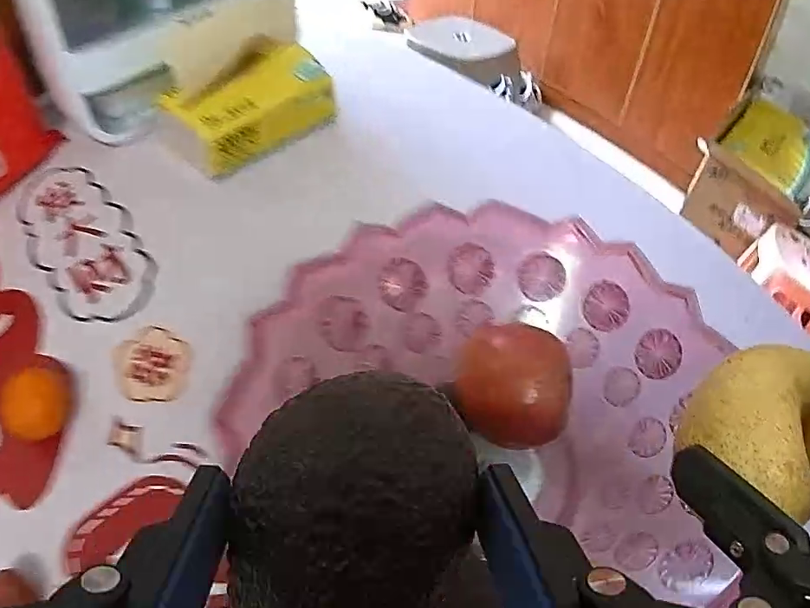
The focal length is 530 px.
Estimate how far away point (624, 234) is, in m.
0.383
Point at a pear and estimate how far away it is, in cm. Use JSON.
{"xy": [767, 421], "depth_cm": 11.7}
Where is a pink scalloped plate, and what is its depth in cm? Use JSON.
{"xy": [599, 276], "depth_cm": 28.8}
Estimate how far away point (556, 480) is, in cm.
27.4
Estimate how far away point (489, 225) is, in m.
0.299
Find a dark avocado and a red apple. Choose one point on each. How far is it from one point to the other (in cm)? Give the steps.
Dark avocado: at (348, 536), depth ≈ 9.6 cm
Red apple: at (514, 385), depth ≈ 24.7 cm
Difference across the image ≈ 8.2 cm
Depth difference = 24.7 − 9.6 = 15.1 cm
Total distance = √(difference across the image² + depth difference²) = √(8.2² + 15.1²) = 17.2 cm
